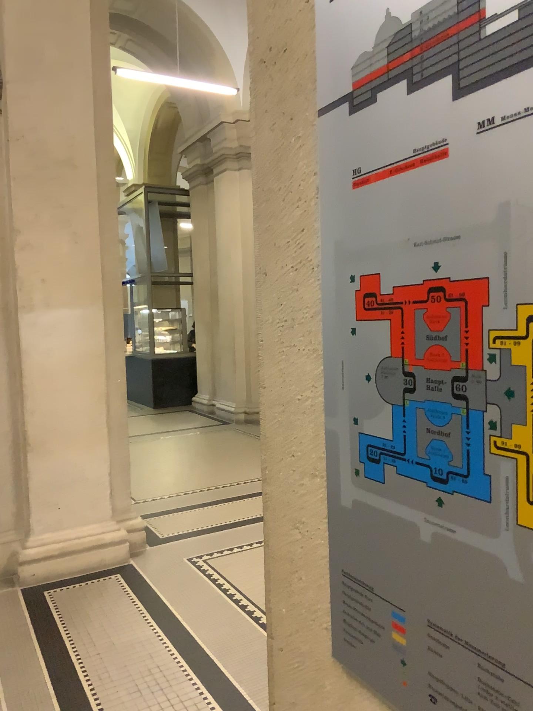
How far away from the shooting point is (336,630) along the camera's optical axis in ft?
2.66

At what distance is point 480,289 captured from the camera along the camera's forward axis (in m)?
0.55

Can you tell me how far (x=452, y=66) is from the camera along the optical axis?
0.57 metres

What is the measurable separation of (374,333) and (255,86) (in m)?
0.47

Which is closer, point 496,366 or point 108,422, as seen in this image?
point 496,366

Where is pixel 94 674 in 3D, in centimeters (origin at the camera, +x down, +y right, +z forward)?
(152, -79, 275)

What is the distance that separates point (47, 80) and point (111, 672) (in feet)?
11.3

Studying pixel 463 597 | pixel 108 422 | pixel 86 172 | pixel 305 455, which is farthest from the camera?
pixel 108 422

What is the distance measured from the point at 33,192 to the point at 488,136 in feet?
12.2

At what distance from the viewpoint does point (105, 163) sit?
160 inches

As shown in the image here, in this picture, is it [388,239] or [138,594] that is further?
[138,594]

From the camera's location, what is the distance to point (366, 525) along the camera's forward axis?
2.38ft

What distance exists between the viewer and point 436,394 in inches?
24.1

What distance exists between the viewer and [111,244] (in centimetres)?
419

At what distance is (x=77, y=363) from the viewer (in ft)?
13.0

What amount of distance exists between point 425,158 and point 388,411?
277 millimetres

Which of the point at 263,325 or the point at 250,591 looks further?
the point at 250,591

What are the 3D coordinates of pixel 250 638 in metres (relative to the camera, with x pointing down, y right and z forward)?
(1.49, -0.08, 3.02)

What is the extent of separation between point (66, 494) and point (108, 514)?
1.07 feet

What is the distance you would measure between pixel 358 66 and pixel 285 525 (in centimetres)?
65

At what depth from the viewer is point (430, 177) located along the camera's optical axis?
602mm

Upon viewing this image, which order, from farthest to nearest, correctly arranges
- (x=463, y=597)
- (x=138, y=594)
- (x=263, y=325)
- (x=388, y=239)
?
1. (x=138, y=594)
2. (x=263, y=325)
3. (x=388, y=239)
4. (x=463, y=597)

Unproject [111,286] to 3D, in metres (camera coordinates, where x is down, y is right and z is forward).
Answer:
(-0.44, -1.10, 4.22)
